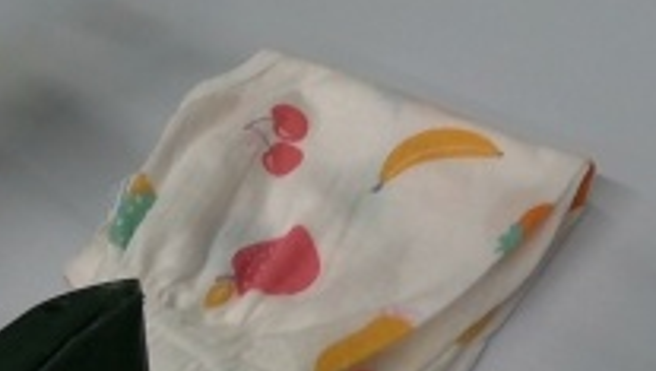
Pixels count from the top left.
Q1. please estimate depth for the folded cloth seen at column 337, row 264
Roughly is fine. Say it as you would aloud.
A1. two hundred twenty-seven millimetres

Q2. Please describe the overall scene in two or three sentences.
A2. A folded, pale cloth with a colourful fruit pattern lies on a plain grey surface. A dark object, probably part of the gripper, enters the view at the lower left. The image is somewhat blurry, and the background is otherwise bare.

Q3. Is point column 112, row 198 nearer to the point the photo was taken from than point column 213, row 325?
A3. no

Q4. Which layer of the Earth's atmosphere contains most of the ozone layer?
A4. The stratosphere

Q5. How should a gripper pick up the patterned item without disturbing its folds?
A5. Pinch all layers together gently

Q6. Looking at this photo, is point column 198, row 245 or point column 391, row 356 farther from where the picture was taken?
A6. point column 198, row 245

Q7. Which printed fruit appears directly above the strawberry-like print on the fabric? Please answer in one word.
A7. Cherries

